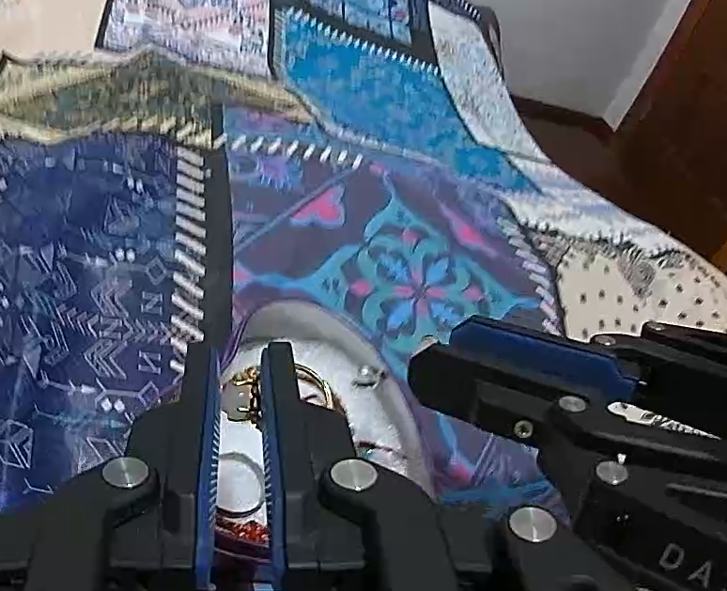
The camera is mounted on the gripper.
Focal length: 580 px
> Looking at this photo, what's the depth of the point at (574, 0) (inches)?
Roughly 66.9 inches
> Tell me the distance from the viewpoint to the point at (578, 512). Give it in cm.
Roughly 10.4 centimeters
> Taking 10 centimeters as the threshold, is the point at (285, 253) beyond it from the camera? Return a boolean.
True
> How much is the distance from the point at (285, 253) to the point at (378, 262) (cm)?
Roughly 4.8 centimeters
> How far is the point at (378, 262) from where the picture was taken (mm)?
Roughly 283 millimeters
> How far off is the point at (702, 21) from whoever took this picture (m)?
Roughly 1.706 meters
